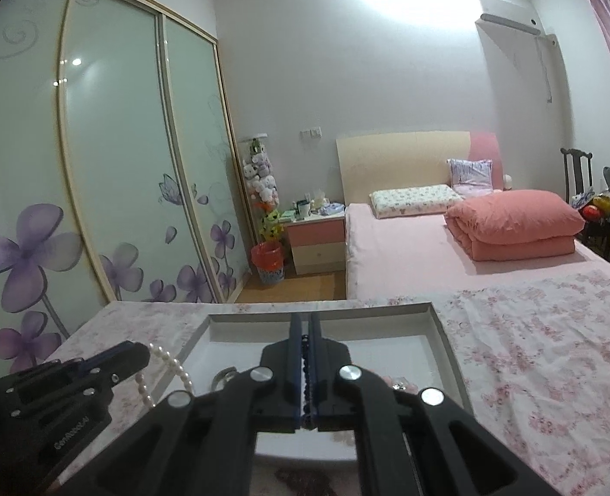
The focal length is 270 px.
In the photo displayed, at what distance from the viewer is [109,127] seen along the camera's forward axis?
0.896 metres

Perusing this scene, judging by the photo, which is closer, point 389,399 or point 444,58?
point 389,399

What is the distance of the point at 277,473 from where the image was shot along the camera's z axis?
17.0cm

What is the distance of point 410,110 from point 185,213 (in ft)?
6.261

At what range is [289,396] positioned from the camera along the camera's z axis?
2.82 inches

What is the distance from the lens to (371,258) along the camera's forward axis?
1264mm

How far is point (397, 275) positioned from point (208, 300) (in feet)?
4.037

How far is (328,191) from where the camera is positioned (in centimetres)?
224.5

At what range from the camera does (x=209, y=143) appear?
182.3 centimetres

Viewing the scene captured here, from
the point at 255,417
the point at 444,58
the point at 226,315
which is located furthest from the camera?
the point at 444,58

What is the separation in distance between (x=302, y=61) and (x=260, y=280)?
1946mm

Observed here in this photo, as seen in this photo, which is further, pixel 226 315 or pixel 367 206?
pixel 367 206

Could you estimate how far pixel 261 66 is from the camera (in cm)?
192.8

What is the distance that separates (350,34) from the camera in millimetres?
1712

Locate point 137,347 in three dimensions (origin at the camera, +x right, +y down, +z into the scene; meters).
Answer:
(-0.114, 0.066, 0.144)

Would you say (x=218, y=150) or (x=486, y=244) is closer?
(x=486, y=244)

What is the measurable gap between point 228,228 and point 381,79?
177.2 cm

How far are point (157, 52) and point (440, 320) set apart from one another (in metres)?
1.934

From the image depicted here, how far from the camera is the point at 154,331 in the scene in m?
0.414

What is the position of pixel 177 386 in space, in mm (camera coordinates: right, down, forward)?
(-160, 173, 273)

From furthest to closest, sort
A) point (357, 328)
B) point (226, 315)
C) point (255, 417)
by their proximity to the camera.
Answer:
point (226, 315) > point (357, 328) > point (255, 417)

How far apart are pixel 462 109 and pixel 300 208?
1.695 metres

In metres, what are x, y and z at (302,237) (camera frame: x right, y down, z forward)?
(-0.019, -0.085, 2.080)
